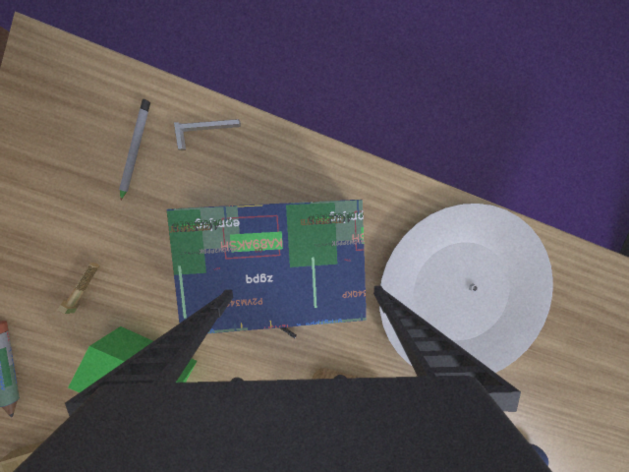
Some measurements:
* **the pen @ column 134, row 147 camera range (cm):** 27
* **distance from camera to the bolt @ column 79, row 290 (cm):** 28
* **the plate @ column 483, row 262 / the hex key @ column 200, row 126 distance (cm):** 40
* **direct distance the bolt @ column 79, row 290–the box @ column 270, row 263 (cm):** 24
